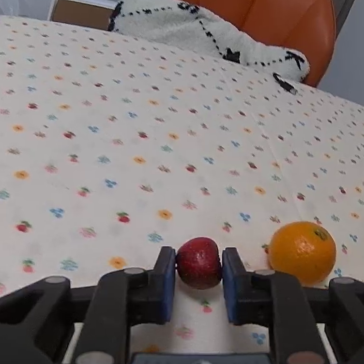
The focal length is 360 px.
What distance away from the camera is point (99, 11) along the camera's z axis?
140.1cm

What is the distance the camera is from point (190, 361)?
62mm

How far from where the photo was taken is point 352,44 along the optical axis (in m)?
1.511

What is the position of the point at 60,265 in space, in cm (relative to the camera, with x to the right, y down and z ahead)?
(-5.9, 4.1, 16.5)

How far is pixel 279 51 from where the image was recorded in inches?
30.86

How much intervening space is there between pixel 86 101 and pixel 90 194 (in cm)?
10.9

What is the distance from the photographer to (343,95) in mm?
1542

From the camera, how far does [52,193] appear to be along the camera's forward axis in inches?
7.84

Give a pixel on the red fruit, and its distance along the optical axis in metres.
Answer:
(199, 263), 0.153 metres

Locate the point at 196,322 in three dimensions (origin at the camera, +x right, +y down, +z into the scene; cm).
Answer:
(0.6, 6.7, 16.4)

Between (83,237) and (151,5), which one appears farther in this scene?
(151,5)

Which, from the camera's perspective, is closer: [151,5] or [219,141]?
[219,141]

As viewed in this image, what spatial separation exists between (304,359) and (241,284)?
0.051 meters

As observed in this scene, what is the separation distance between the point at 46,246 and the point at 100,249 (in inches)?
1.09

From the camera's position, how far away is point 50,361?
0.193 feet

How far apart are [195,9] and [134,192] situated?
26.20 inches

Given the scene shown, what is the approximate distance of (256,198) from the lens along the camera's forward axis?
0.252 metres

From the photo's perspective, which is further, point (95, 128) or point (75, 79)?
point (75, 79)
